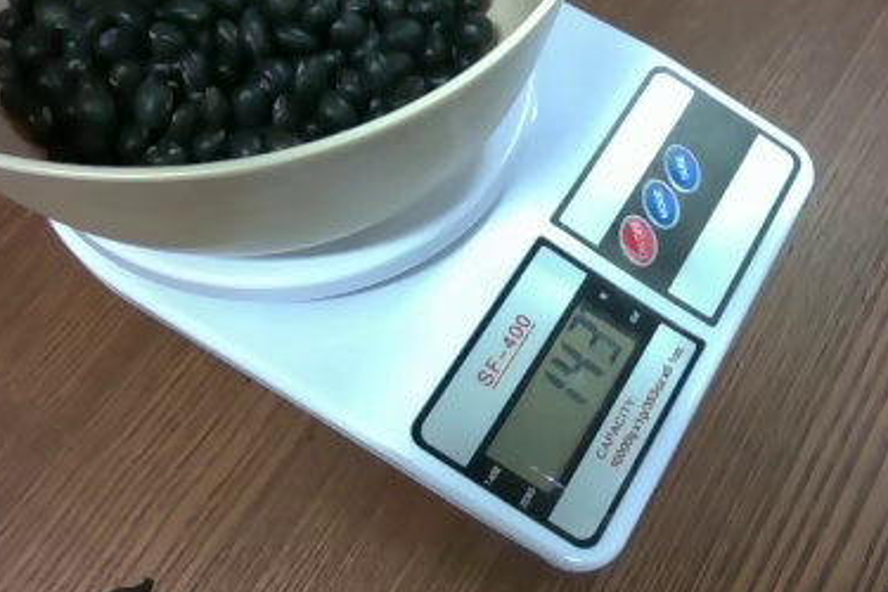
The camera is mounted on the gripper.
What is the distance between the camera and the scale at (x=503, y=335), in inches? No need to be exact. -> 8 inches
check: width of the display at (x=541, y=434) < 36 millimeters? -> Yes
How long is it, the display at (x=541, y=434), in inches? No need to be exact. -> 2 inches
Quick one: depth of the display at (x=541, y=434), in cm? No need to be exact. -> 20 centimeters
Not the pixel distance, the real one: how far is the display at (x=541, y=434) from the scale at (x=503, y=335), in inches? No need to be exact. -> 1 inch
